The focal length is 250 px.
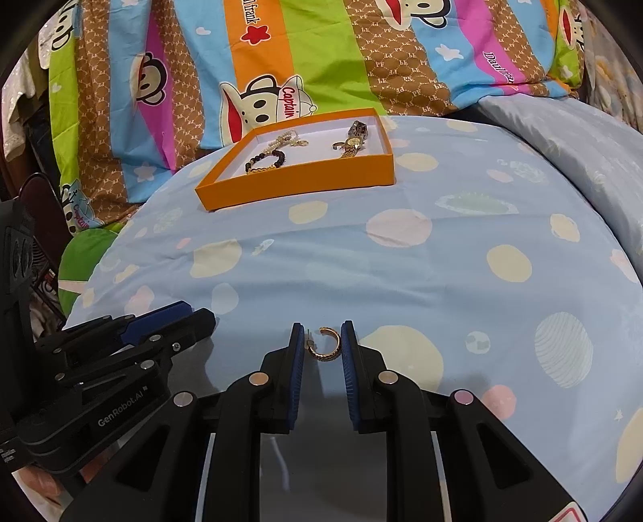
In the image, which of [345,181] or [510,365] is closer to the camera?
[510,365]

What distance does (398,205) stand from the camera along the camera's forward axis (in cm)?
19.2

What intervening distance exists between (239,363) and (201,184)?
210 mm

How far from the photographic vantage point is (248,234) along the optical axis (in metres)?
0.210

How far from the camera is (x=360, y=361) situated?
87 mm

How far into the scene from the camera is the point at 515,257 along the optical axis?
0.133 metres

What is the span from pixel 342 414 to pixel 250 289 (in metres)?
0.104

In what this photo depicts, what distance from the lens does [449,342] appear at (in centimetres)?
11.3

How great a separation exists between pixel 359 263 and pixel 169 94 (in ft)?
2.393

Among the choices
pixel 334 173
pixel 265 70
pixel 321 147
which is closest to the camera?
pixel 334 173

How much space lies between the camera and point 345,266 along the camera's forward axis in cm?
16.2

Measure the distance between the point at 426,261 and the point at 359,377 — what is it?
99mm

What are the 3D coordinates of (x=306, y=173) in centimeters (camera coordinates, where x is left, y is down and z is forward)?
(1.6, -8.9, 21.6)

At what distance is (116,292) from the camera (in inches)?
8.41

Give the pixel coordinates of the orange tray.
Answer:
[297,187]

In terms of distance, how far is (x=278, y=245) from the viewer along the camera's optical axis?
0.628 feet

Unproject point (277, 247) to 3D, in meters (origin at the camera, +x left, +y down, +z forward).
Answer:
(0.035, -0.018, 0.190)

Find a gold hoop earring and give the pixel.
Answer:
(324,357)

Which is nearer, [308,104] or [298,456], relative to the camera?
[298,456]
